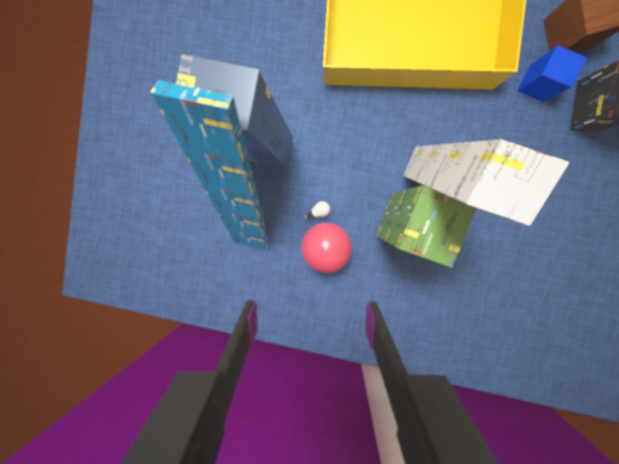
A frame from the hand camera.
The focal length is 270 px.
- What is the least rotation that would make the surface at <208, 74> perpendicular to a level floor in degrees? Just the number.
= 90
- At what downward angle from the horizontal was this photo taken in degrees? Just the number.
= 83
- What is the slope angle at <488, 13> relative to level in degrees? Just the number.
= 0
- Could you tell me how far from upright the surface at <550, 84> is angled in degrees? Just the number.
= 1
